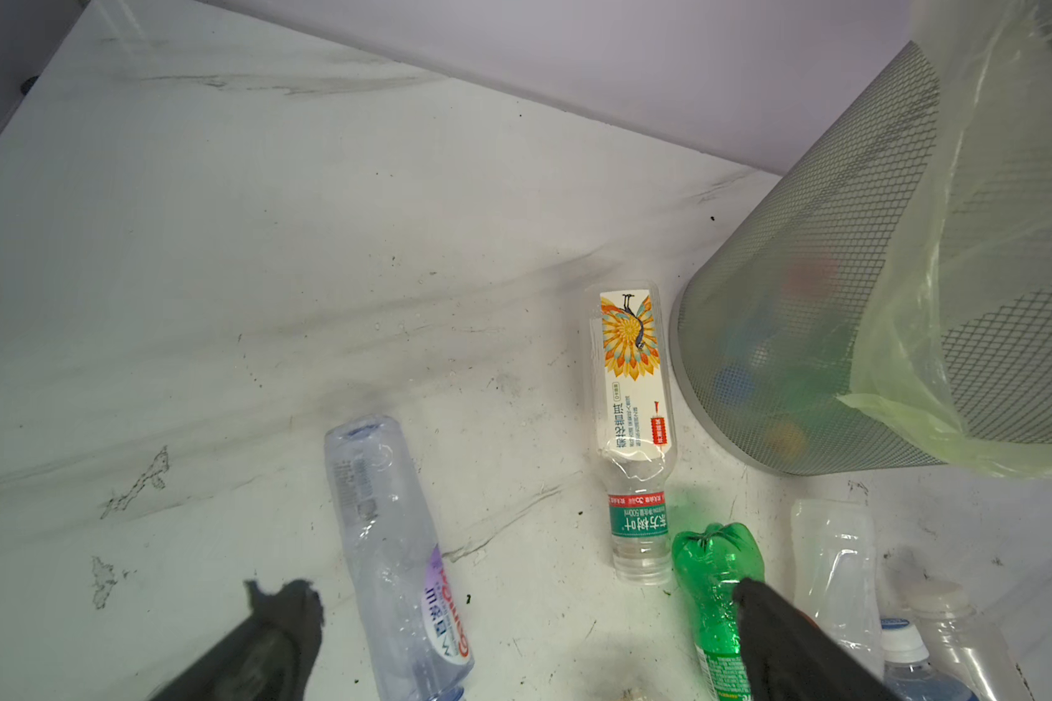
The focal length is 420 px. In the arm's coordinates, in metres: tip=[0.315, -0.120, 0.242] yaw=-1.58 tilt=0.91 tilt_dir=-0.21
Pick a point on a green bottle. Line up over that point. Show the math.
Green bottle: at (718, 556)
Going straight down, the gripper lands at: (453, 576)
Error right in the image ≈ 0.175 m
Error up in the image ≈ 0.011 m
Image right, in the arm's axes = (cos(yaw), sin(yaw)) = (cos(-1.58), sin(-1.58)) = (-0.009, -1.000)
Image up, in the arm's axes = (-sin(yaw), cos(yaw)) = (1.000, -0.009)
Move = error right × image right + error up × image up = 0.175 × (-0.009, -1.000) + 0.011 × (1.000, -0.009) = (0.009, -0.175) m
Goal = tip + move = (0.315, -0.120) + (0.009, -0.175) = (0.324, -0.295) m
Length of the move = √(0.009² + (-0.175)²) = 0.175 m
Lined up already (within 0.02 m)? 0.175 ≥ 0.02, so no
